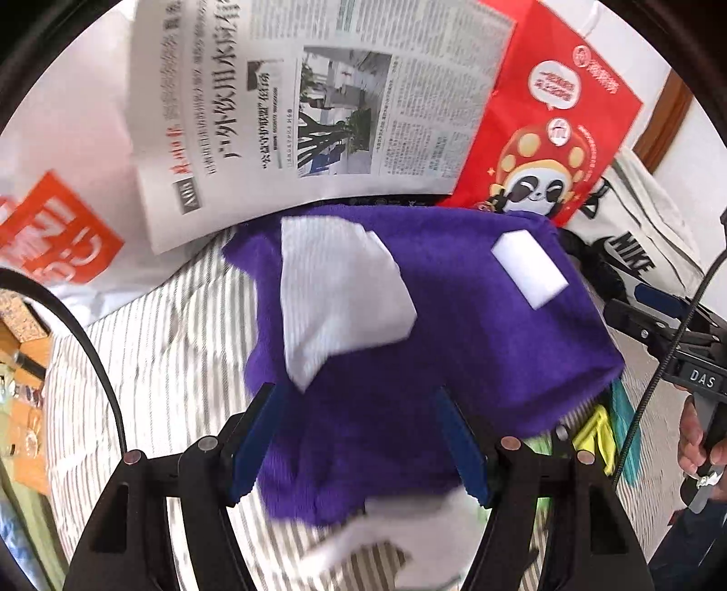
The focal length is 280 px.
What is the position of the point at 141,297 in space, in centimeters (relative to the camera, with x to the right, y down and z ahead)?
(-19.5, -1.6, 19.4)

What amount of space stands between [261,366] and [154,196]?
117mm

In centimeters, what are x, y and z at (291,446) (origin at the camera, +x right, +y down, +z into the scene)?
(-3.6, 7.0, 13.5)

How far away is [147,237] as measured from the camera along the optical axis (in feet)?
0.48

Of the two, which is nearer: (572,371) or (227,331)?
(227,331)

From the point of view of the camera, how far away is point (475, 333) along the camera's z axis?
0.22m

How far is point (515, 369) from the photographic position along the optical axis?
0.21m

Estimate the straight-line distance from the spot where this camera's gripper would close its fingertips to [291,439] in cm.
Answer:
4.9

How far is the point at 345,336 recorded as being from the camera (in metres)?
0.18

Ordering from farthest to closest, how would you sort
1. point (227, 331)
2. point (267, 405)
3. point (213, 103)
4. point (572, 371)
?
point (572, 371)
point (227, 331)
point (213, 103)
point (267, 405)

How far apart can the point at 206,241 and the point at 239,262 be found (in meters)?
0.06

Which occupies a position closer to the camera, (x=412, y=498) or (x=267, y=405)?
(x=267, y=405)

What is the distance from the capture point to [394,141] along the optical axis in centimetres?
19.0

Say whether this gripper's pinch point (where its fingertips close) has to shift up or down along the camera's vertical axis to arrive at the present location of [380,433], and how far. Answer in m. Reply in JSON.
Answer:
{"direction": "down", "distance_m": 0.042}

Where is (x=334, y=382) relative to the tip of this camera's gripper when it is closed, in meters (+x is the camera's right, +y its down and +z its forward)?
(-0.017, 0.010, 0.055)

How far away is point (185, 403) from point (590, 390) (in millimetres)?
335

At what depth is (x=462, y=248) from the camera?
269mm

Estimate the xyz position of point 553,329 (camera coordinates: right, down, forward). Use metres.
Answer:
(0.206, 0.015, 0.245)

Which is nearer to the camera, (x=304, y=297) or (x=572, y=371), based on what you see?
(x=304, y=297)

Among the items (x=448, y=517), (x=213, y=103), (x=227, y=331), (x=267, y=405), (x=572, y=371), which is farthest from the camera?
(x=572, y=371)

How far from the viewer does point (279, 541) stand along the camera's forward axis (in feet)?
0.43

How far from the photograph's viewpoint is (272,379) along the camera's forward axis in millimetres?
152

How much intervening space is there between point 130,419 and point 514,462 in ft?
0.78

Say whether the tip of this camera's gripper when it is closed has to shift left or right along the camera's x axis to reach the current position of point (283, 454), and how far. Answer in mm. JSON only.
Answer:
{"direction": "left", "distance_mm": 40}

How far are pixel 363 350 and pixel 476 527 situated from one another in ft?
0.54

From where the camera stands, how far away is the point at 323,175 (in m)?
0.20

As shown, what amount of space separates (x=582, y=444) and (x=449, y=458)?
153 mm
